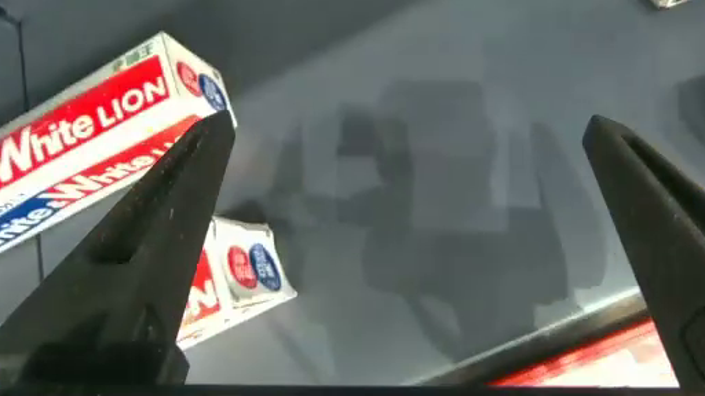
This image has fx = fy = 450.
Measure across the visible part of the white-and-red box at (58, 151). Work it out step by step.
Physical size ≈ 5.3 cm
Edge pixels: (33, 109), (90, 203)
Size in the image = √((90 − 33)² + (203 − 109)²) = 110 px
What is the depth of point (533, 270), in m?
0.163
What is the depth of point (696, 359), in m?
0.082
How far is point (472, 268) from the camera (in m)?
0.170
